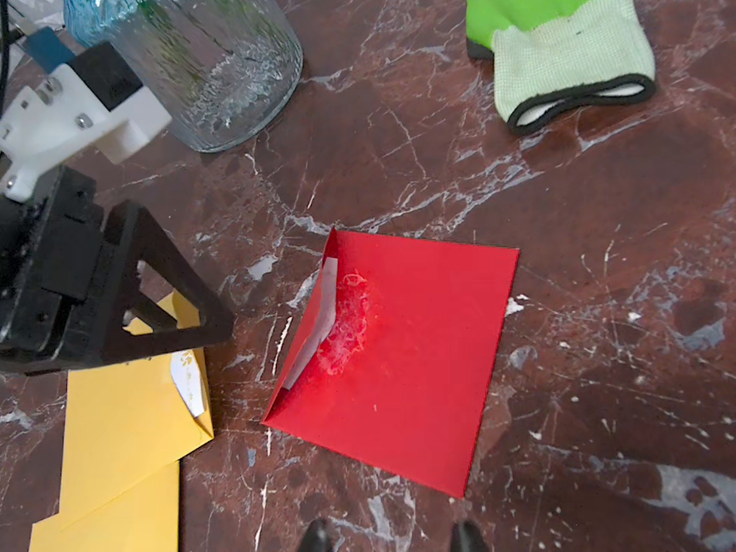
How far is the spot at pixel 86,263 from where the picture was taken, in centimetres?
Depth: 18.9 centimetres.

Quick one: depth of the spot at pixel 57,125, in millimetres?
Depth: 229 millimetres.

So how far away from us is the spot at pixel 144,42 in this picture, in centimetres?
Maybe 29.9 centimetres.

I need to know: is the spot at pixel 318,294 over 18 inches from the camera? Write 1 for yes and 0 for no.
0

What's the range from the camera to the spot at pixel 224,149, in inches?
Somewhere near 14.7 inches.

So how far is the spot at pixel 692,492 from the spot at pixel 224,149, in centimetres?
34.9 centimetres

